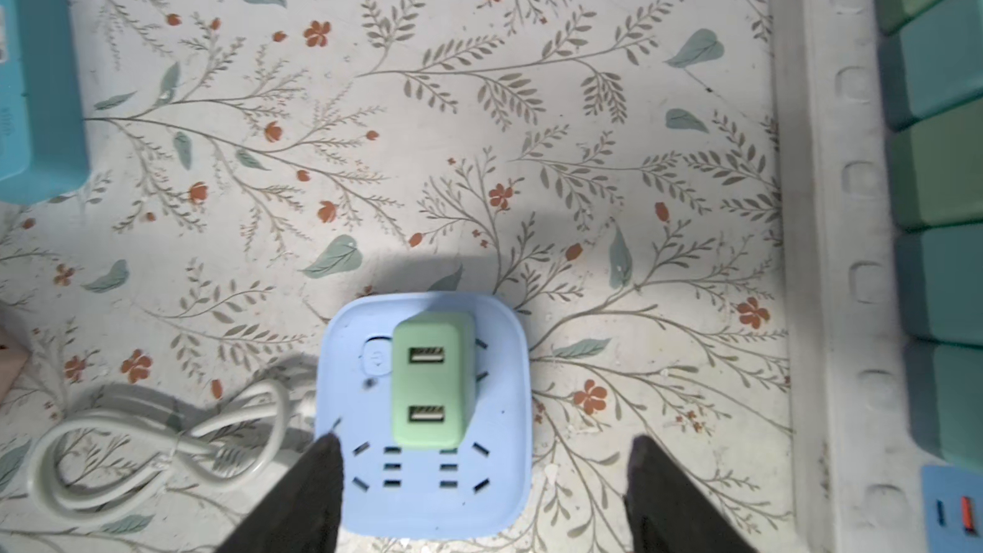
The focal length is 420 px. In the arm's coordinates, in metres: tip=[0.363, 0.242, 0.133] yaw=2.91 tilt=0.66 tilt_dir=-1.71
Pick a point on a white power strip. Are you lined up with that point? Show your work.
White power strip: at (857, 455)
Where the gripper would land if lowered straight down: (497, 382)
Gap right in the picture ≈ 0.147 m
Gap up in the picture ≈ -0.026 m
Picture right, in the arm's axes = (cos(yaw), sin(yaw)) = (cos(2.91), sin(2.91)) = (-0.973, 0.230)
Picture up, in the arm's axes = (-sin(yaw), cos(yaw)) = (-0.230, -0.973)
Move = gap right × picture right + gap up × picture up = 0.147 × (-0.973, 0.230) + (-0.026) × (-0.230, -0.973) = (-0.137, 0.059) m
Goal = tip + move = (0.363, 0.242) + (-0.137, 0.059) = (0.226, 0.301) m
Distance to move = √((-0.137)² + 0.059²) = 0.149 m
Lined up (within 0.02 m)? 0.149 ≥ 0.02, so no
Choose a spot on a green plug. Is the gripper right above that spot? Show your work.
Green plug: at (434, 336)
Where the gripper would land if lowered straight down: (497, 382)
Gap right in the picture ≈ -0.020 m
Gap up in the picture ≈ 0.022 m
Picture right, in the arm's axes = (cos(yaw), sin(yaw)) = (cos(2.91), sin(2.91)) = (-0.973, 0.230)
Picture up, in the arm's axes = (-sin(yaw), cos(yaw)) = (-0.230, -0.973)
Move = gap right × picture right + gap up × picture up = -0.020 × (-0.973, 0.230) + 0.022 × (-0.230, -0.973) = (0.014, -0.026) m
Goal = tip + move = (0.363, 0.242) + (0.014, -0.026) = (0.377, 0.216) m
Distance to move = √(0.014² + (-0.026)²) = 0.030 m
Lined up (within 0.02 m)? 0.030 ≥ 0.02, so no
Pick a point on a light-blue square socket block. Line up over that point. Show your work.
Light-blue square socket block: at (16, 152)
Where the gripper would land if lowered straight down: (497, 382)
Gap right in the picture ≈ -0.249 m
Gap up in the picture ≈ 0.107 m
Picture right, in the arm's axes = (cos(yaw), sin(yaw)) = (cos(2.91), sin(2.91)) = (-0.973, 0.230)
Picture up, in the arm's axes = (-sin(yaw), cos(yaw)) = (-0.230, -0.973)
Move = gap right × picture right + gap up × picture up = -0.249 × (-0.973, 0.230) + 0.107 × (-0.230, -0.973) = (0.218, -0.161) m
Goal = tip + move = (0.363, 0.242) + (0.218, -0.161) = (0.581, 0.081) m
Distance to move = √(0.218² + (-0.161)²) = 0.271 m
Lined up before moving (within 0.02 m)? 0.271 ≥ 0.02, so no
